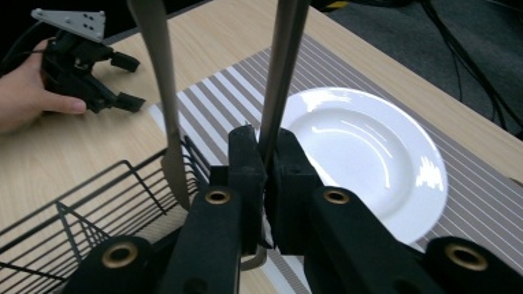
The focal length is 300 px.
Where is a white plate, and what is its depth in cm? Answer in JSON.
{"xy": [370, 149], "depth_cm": 37.2}
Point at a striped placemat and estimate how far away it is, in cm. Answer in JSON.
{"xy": [221, 101], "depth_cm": 43.7}
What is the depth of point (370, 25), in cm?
153.2
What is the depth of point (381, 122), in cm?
37.3
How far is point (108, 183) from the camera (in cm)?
22.8
